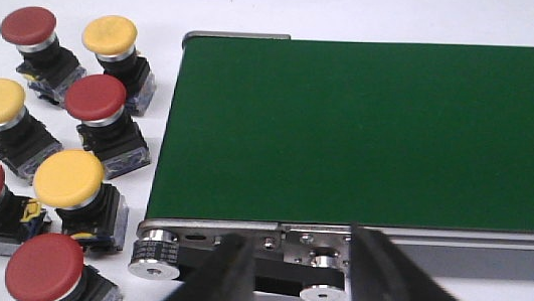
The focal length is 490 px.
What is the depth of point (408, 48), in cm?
36.0
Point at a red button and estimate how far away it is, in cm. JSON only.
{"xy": [43, 270], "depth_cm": 25.6}
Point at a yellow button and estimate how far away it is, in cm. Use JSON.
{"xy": [68, 177], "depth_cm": 28.6}
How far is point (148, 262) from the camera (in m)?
0.263
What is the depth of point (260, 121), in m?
0.320
